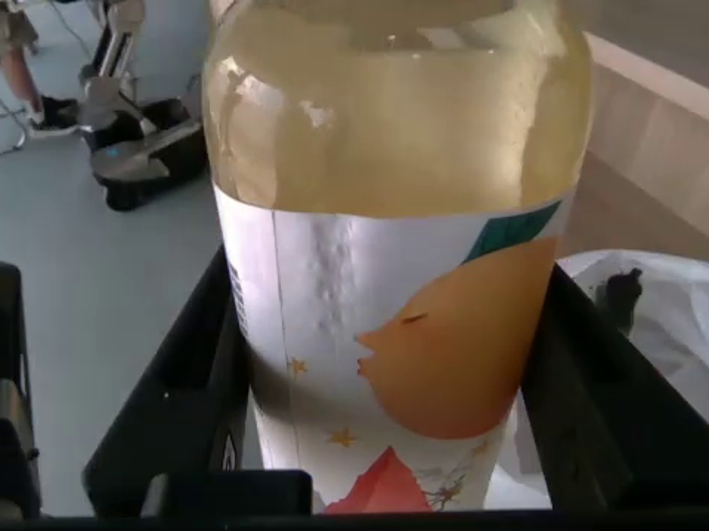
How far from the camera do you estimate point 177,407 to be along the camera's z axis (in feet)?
0.241

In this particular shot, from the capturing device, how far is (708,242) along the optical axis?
0.619 m

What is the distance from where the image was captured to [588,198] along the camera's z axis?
29.03 inches

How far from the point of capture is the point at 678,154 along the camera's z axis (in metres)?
0.625

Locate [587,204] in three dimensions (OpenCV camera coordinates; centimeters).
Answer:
(34.3, -9.2, 73.0)

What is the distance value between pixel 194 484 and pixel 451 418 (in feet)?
0.161

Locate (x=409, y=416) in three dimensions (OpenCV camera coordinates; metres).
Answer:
(0.010, 0.028, 0.090)

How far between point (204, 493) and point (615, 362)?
6.8 centimetres

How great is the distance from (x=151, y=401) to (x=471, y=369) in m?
0.054

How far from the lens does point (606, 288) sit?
0.476m

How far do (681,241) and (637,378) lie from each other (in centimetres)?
69.3

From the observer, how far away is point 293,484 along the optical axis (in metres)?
0.063

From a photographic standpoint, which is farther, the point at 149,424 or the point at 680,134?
the point at 680,134

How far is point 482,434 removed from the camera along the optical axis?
9.9 centimetres

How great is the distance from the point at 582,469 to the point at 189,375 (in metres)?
0.066

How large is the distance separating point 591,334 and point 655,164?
0.693 metres

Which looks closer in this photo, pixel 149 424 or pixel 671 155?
pixel 149 424

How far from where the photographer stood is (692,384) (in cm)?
45.9

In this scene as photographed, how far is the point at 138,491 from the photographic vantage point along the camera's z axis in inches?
2.48

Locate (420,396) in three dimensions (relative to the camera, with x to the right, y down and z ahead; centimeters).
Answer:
(1.2, 2.4, 8.8)
